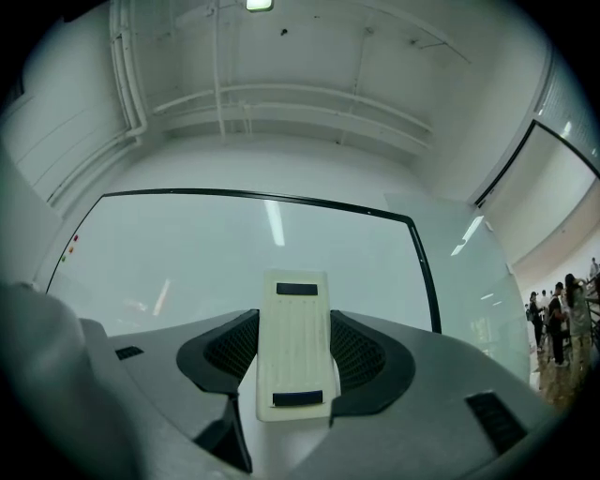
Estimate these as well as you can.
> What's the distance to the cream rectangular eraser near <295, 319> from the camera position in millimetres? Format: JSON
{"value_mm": 93}
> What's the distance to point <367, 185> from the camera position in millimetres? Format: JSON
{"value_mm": 1044}
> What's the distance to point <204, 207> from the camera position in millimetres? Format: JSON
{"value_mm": 256}
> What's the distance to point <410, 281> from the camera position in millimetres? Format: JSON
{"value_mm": 185}
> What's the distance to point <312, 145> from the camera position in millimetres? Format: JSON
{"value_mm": 1415}
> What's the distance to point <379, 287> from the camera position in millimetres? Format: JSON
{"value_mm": 181}
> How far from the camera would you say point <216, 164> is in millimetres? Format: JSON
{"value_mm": 1029}
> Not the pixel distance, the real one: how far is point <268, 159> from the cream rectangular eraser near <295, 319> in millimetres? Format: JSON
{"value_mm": 1303}
